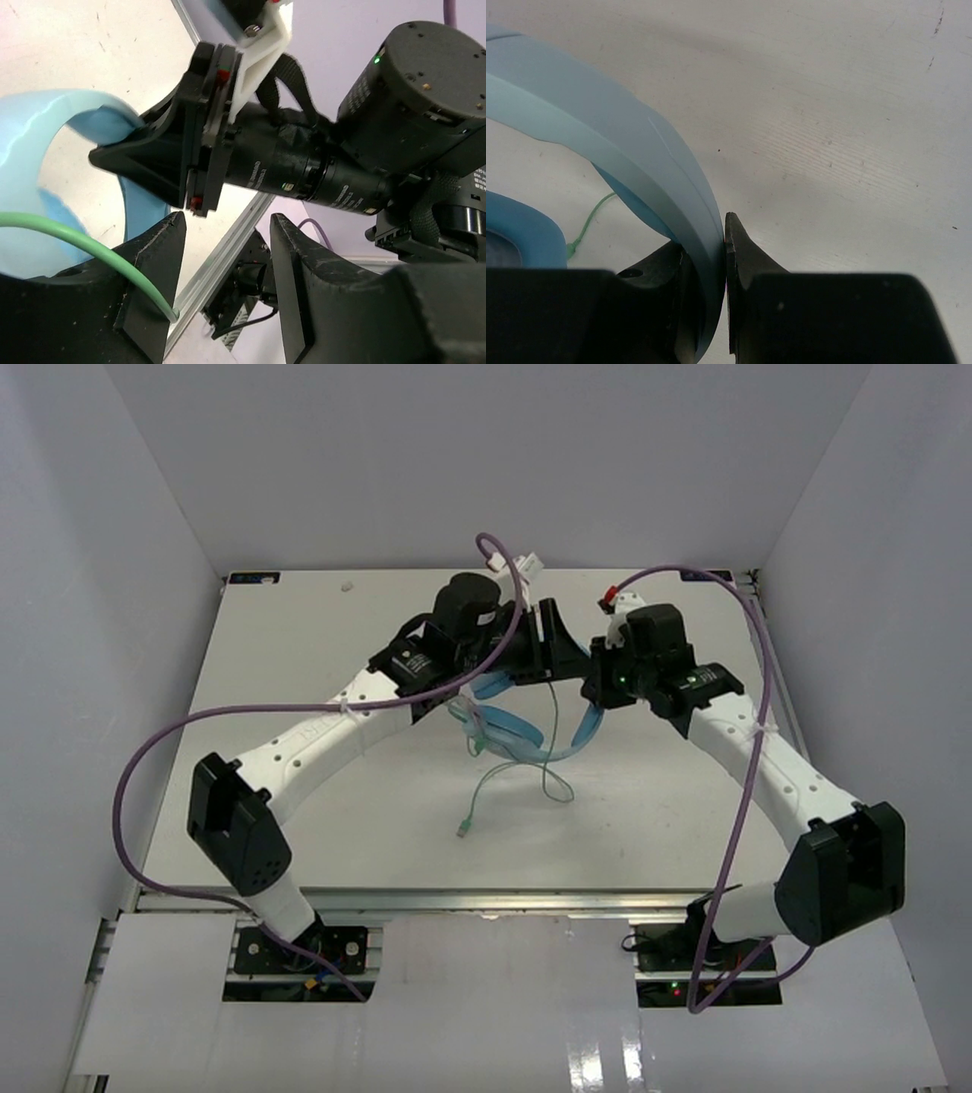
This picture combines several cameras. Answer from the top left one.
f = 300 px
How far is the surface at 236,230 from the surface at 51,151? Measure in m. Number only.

0.360

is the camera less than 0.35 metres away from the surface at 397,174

yes

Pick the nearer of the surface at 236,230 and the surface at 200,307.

surface at 200,307

